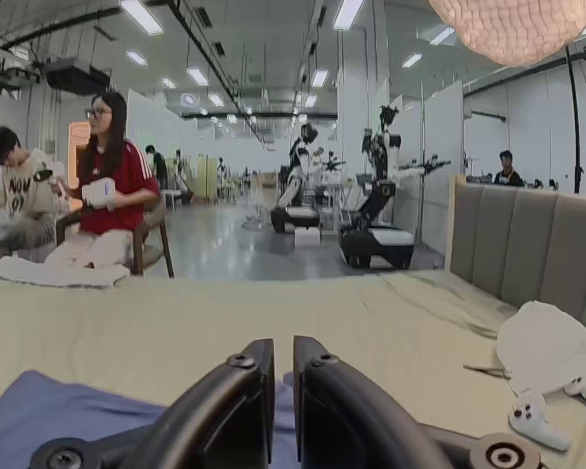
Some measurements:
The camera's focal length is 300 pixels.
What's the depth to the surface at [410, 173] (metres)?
2.44
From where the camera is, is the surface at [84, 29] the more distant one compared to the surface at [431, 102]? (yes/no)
Yes.
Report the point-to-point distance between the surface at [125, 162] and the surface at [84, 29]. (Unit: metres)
6.82
